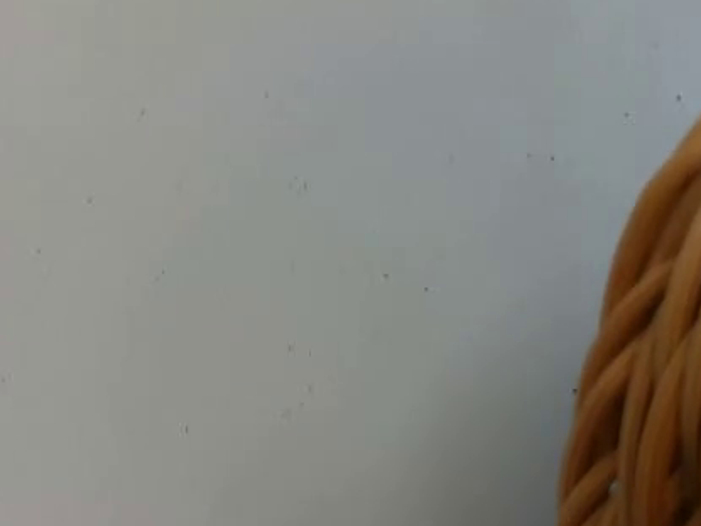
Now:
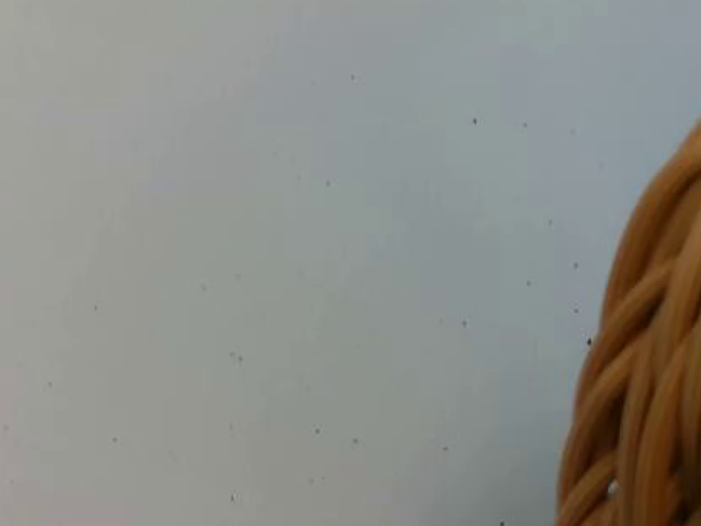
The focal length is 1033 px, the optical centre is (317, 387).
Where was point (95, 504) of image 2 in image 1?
[150, 343]
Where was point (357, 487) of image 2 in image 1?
[433, 339]
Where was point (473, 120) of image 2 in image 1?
out of view
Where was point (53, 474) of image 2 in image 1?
[103, 306]
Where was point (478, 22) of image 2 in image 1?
out of view
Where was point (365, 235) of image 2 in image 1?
[459, 46]
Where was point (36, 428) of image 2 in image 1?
[85, 252]
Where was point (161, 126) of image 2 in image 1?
out of view
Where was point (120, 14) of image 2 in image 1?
out of view
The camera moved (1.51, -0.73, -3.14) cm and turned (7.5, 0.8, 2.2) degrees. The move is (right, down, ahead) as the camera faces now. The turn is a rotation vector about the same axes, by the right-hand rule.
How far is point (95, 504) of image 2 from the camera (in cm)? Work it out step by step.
Same point in image 1: (150, 343)
Lens distortion: small
Corrected for the turn = (150, 343) rotated by (-7.5, -0.8, -2.2) degrees = (136, 485)
Shift in x = 136 − 95 = 41 px
Pixels from centre = 136 − 317 = -181 px
Depth = (focal length × move right − pixels from centre × move ahead) ÷ shift = (1033 × 1.51 − (-181) × (-3.14)) ÷ 41 = (1559.83 − 568.34) ÷ 41 = 991.49 ÷ 41 = 24.2 cm
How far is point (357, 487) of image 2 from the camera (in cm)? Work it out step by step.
Same point in image 1: (433, 339)
Lens distortion: small
Corrected for the turn = (433, 339) rotated by (-7.5, -0.8, -2.2) degrees = (419, 470)
Shift in x = 419 − 357 = 62 px
Pixels from centre = 419 − 317 = 102 px
Depth = (focal length × move right − pixels from centre × move ahead) ÷ shift = (1033 × 1.51 − 102 × (-3.14)) ÷ 62 = (1559.83 − (-320.28)) ÷ 62 = 1880.11 ÷ 62 = 30.3 cm
